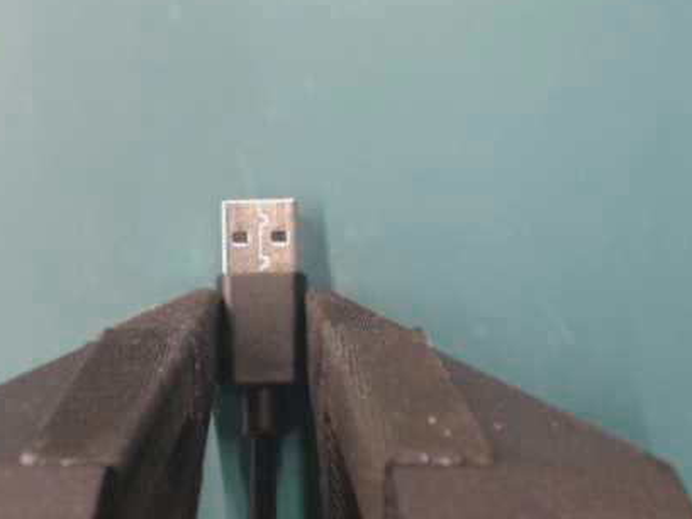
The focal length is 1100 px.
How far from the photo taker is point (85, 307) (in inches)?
5.65

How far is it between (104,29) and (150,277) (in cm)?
3.5

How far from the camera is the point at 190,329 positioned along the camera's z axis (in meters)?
0.126

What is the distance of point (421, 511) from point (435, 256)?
6.9 cm

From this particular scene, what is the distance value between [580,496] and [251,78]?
8.5 centimetres

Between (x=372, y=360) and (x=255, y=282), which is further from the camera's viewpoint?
(x=255, y=282)

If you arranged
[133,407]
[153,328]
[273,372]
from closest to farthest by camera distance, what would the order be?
[133,407] < [153,328] < [273,372]

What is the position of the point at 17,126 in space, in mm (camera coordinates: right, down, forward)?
(-45, -18, 149)

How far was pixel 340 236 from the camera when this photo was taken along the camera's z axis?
144 millimetres

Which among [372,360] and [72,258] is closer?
[372,360]

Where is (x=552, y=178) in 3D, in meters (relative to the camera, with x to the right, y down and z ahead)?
(0.026, -0.010, 0.144)

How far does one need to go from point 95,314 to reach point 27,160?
2.4 centimetres

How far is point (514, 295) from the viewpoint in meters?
0.141

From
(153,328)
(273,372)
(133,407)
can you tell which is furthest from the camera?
(273,372)

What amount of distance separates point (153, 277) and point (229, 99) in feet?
0.085

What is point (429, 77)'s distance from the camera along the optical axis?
0.148m

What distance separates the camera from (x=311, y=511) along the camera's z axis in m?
0.159

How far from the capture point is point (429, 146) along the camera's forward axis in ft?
0.478

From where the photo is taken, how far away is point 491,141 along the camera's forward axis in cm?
14.6

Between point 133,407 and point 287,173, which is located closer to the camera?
point 133,407

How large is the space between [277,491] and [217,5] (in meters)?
0.069

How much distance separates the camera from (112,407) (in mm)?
94

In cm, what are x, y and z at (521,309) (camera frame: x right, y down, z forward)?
(2.2, 0.6, 14.1)
